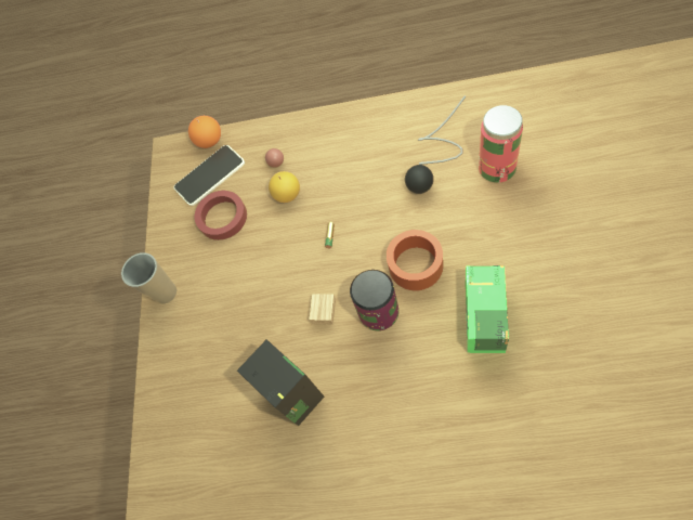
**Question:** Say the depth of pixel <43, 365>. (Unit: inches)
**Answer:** 81

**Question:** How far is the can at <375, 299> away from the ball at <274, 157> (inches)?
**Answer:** 17

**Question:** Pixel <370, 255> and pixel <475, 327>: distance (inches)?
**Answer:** 10

